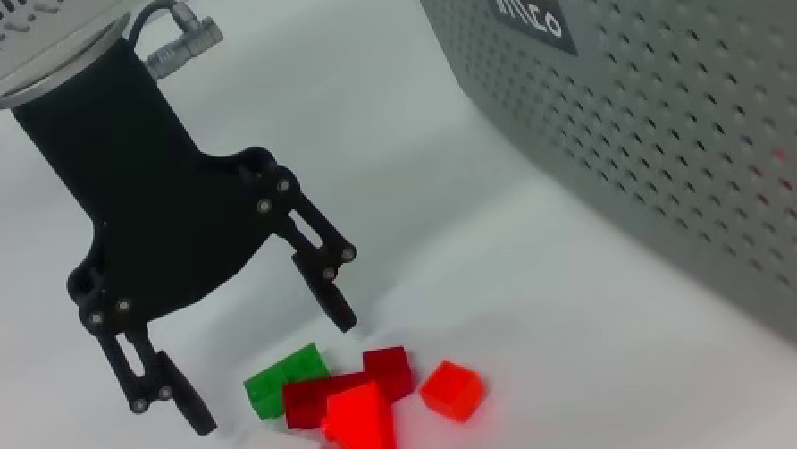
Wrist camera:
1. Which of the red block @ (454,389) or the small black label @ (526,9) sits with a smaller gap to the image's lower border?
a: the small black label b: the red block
b
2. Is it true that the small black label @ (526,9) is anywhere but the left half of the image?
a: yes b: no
a
